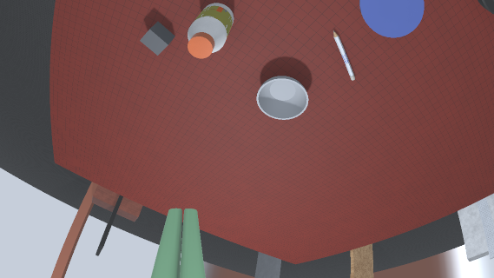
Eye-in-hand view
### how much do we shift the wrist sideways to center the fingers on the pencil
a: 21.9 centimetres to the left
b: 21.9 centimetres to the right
b

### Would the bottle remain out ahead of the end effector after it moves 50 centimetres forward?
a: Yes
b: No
b

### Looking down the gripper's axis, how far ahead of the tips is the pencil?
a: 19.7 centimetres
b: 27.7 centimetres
b

